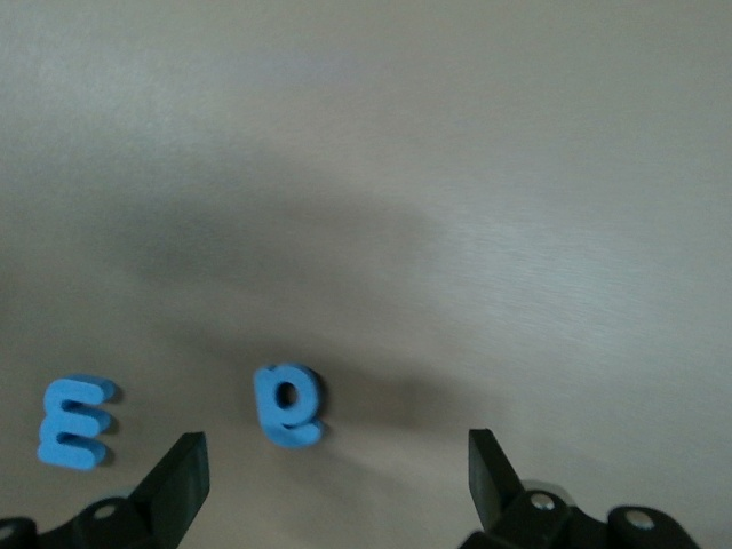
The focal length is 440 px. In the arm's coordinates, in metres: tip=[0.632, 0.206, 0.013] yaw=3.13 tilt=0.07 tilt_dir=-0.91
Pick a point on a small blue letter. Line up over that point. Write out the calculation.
Small blue letter: pixel (291, 423)
Where the gripper would land: (343, 418)
Offset right in the picture ≈ -0.021 m
Offset up in the picture ≈ 0.001 m
Picture right, in the arm's axes = (cos(yaw), sin(yaw)) = (cos(3.13), sin(3.13)) = (-1.000, 0.012)
Picture up, in the arm's axes = (-sin(yaw), cos(yaw)) = (-0.012, -1.000)
Move = offset right × picture right + offset up × picture up = -0.021 × (-1.000, 0.012) + 0.001 × (-0.012, -1.000) = (0.021, -0.001) m
Target = tip + move = (0.632, 0.206) + (0.021, -0.001) = (0.653, 0.205) m
Length of the move = √(0.021² + (-0.001)²) = 0.021 m
Lined up to begin with (within 0.02 m)? 0.021 ≥ 0.02, so no
